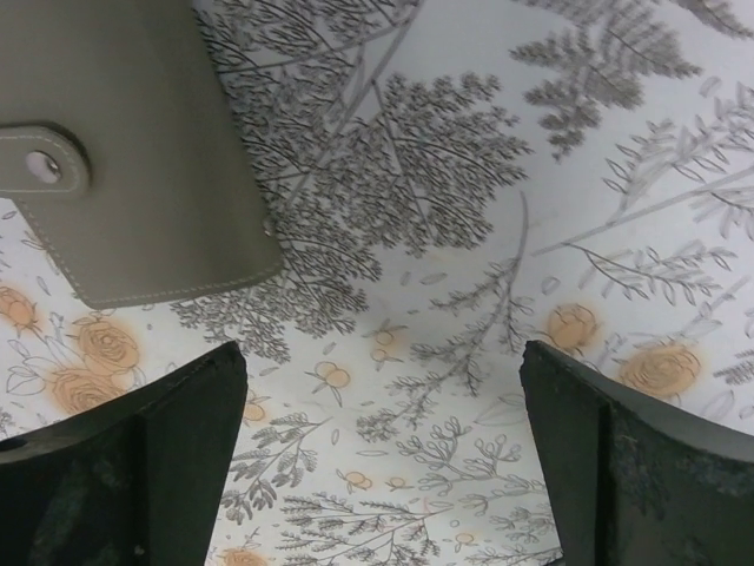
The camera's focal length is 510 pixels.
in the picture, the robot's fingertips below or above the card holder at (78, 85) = Below.
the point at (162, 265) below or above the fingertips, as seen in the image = Above.
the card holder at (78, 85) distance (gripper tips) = 4 inches.
